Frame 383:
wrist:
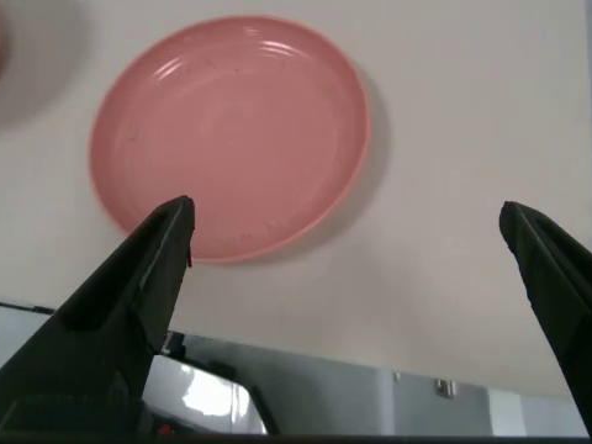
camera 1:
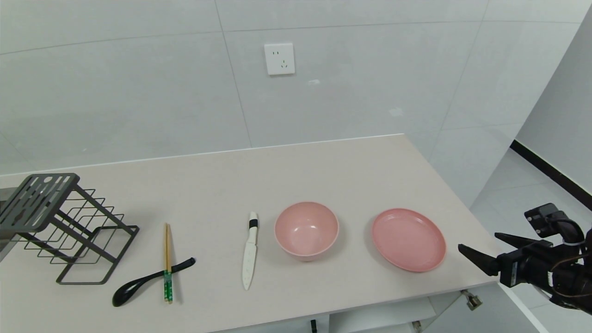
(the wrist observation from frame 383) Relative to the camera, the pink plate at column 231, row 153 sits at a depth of 27 cm.
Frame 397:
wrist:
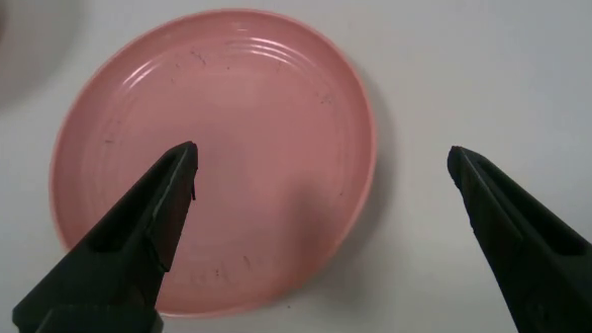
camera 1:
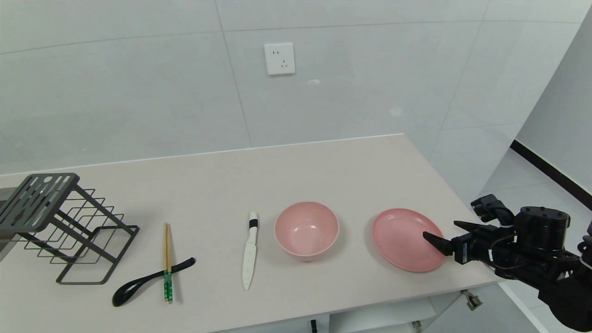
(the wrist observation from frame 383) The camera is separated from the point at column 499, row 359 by 20 cm.
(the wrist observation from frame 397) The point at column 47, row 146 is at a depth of 21 cm.
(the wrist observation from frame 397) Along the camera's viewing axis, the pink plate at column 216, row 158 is 20 cm out.
